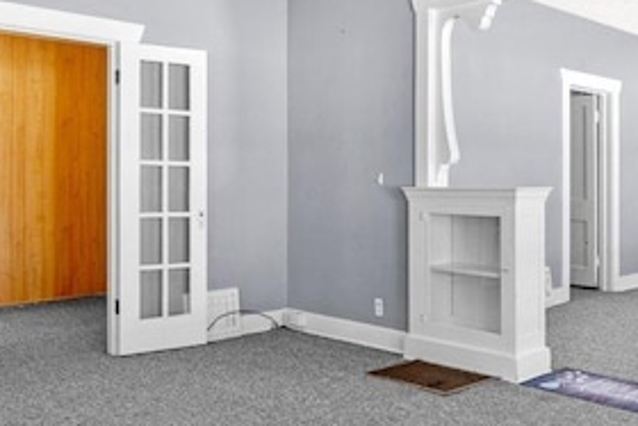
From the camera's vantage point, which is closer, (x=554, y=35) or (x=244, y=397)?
(x=244, y=397)

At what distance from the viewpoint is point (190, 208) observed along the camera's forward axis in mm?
5325

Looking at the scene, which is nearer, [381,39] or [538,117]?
[381,39]

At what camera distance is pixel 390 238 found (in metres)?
4.97

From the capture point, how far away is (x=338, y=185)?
17.6ft

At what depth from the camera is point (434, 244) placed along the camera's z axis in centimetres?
464

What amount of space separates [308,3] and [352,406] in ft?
10.2

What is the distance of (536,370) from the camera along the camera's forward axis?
162 inches

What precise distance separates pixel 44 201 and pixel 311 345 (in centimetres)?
338

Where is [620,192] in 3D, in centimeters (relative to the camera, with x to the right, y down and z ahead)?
(304, -20, 710)

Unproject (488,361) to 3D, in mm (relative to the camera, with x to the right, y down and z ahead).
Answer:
(969, 838, 4173)

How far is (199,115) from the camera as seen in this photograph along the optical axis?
532 cm

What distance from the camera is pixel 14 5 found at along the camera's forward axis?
15.3 feet

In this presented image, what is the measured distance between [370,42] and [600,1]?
2311mm

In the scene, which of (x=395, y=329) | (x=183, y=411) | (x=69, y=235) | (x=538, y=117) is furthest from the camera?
(x=69, y=235)

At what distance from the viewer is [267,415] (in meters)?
3.69

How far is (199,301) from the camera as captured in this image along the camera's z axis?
17.5 feet

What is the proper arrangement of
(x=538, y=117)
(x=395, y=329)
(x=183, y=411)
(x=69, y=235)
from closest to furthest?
1. (x=183, y=411)
2. (x=395, y=329)
3. (x=538, y=117)
4. (x=69, y=235)

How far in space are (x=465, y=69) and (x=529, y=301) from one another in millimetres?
2171

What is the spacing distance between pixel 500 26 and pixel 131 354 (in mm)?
3622

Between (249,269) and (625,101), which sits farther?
(625,101)

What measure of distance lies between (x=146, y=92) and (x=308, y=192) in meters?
1.31

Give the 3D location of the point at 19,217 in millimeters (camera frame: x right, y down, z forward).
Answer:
(-2560, 15, 7192)
